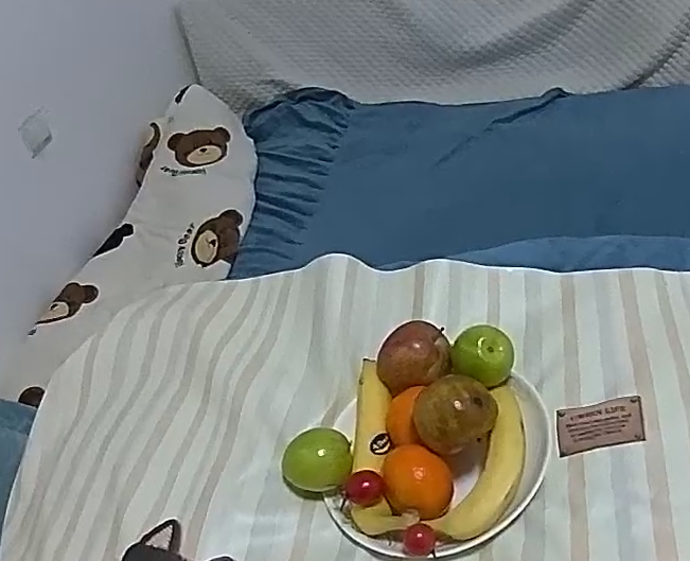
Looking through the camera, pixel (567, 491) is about 0.45 m away.
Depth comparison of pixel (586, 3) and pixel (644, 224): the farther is pixel (586, 3).
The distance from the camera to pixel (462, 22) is 1.59 m.
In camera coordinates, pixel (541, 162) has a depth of 1.37 m.
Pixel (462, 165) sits 1.43 m from the camera.
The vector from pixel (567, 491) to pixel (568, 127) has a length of 1.19 m.
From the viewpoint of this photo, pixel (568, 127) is 1.45 m away.
